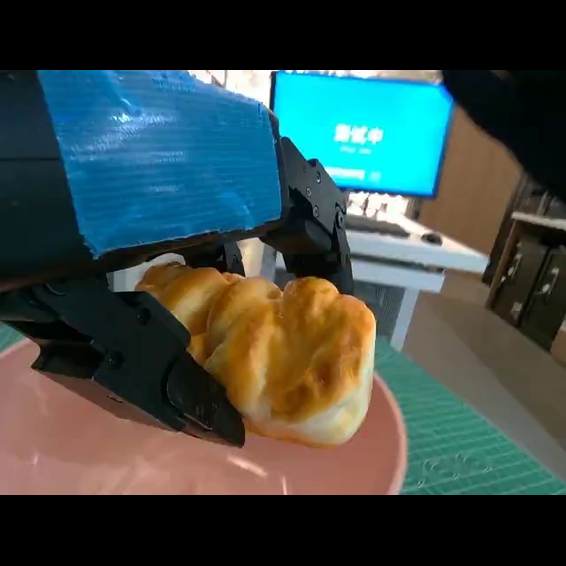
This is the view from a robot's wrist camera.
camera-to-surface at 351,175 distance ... 1133 millimeters
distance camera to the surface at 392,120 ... 1073 millimeters
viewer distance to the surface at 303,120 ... 1104 millimeters
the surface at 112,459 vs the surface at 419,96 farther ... The surface at 419,96
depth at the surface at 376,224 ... 1145 millimeters
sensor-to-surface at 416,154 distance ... 1087 millimeters
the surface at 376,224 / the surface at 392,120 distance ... 321 millimeters
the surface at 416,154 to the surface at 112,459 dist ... 1148 millimeters
